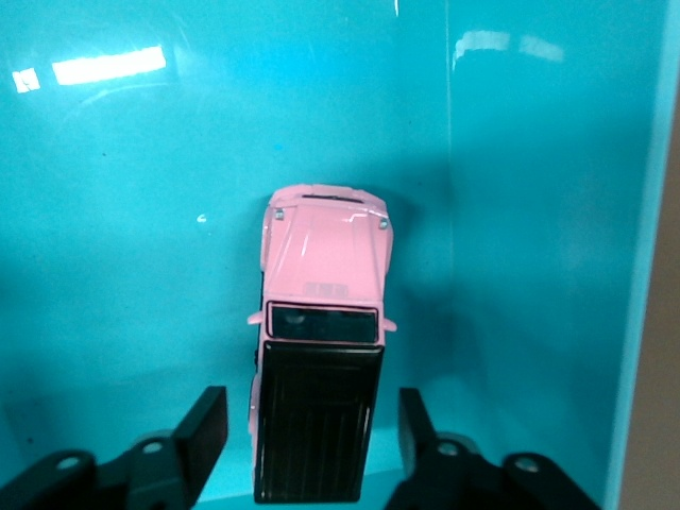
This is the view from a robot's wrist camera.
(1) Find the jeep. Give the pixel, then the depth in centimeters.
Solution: (324,352), 14.4 centimeters
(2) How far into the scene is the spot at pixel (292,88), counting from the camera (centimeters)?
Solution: approximately 16.7 centimeters
